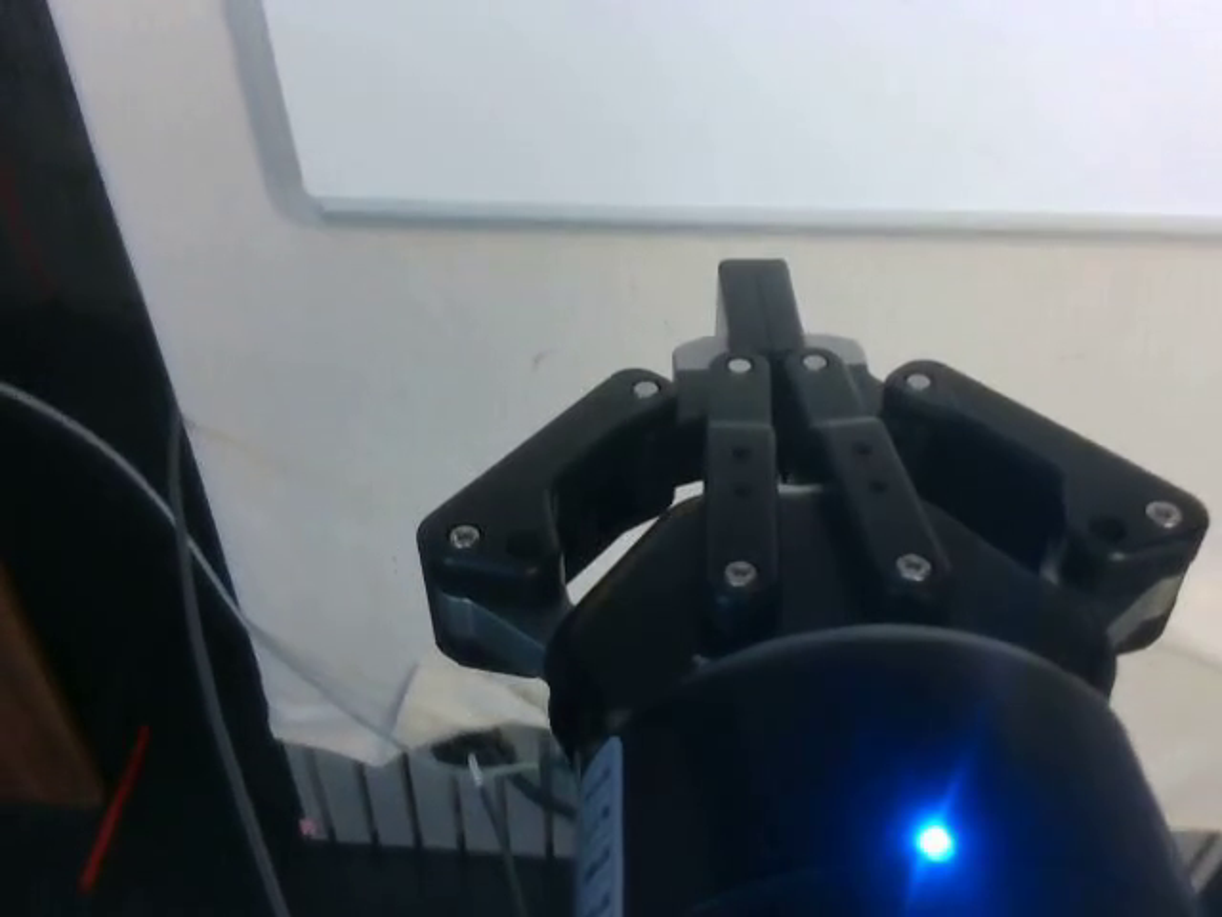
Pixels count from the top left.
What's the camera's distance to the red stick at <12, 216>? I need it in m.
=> 0.807
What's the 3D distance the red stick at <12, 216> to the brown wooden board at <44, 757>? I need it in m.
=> 0.522
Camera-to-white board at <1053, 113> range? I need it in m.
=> 0.541
